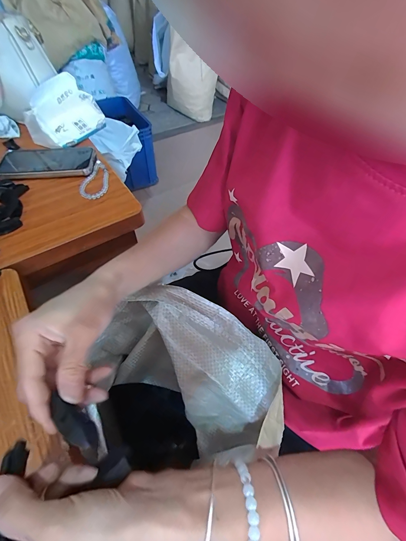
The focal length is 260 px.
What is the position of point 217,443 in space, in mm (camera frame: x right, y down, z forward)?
(20, 247, 374)

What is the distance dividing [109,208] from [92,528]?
0.397 m

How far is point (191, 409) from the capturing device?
0.350 metres

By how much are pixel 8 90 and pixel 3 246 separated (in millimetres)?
369

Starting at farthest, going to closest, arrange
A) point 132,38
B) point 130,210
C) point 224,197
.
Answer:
point 132,38, point 130,210, point 224,197

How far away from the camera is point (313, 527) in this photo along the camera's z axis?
178mm

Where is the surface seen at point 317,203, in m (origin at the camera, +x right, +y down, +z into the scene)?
(0.079, -0.046, 0.179)

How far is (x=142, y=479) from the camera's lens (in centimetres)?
18.6

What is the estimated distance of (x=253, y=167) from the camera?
23.0 centimetres

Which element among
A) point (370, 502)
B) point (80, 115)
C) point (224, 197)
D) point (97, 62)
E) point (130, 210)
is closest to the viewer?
point (370, 502)

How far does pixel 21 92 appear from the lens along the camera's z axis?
0.555 m

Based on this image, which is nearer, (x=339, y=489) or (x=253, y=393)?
(x=339, y=489)

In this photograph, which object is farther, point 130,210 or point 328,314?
point 130,210

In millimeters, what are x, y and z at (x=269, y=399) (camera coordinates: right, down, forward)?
(83, 160, 326)

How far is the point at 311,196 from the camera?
18.3 cm

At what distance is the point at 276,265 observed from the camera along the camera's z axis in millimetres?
237

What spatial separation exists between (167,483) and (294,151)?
0.821 feet

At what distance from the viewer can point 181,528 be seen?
0.161m

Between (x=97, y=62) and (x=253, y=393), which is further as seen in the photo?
(x=97, y=62)

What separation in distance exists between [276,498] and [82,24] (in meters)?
1.780

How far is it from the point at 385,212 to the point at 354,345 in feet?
0.331

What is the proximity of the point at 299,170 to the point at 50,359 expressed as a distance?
9.85 inches

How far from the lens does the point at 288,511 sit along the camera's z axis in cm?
18.3
